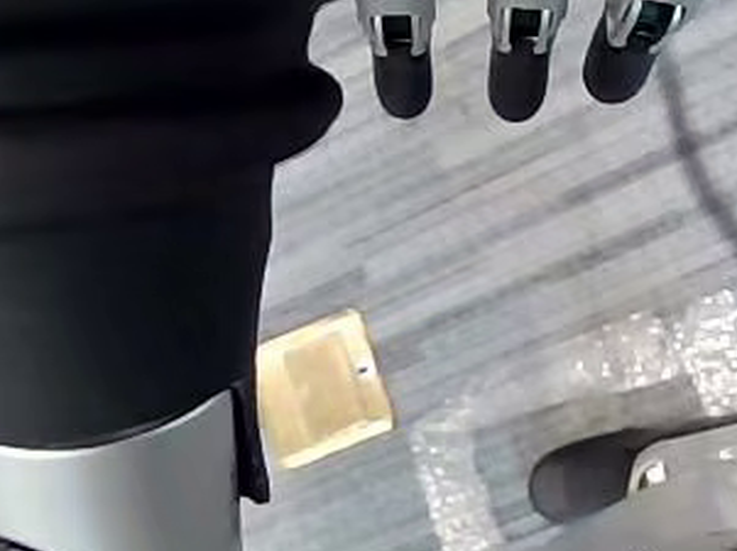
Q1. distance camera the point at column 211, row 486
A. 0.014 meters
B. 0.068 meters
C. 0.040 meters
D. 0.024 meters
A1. B.

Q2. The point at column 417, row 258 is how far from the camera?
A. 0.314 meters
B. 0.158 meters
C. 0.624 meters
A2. C.

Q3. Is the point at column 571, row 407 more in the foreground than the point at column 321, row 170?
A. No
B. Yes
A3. B.

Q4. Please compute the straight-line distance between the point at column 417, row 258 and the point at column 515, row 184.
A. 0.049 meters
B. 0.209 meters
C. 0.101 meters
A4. C.

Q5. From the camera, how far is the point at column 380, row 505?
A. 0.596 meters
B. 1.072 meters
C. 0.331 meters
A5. A.

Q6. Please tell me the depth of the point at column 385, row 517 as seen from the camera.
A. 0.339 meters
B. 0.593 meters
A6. B.

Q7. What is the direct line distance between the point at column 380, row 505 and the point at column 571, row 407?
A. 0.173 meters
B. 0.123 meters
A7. A.

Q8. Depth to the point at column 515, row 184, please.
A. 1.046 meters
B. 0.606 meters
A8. B.

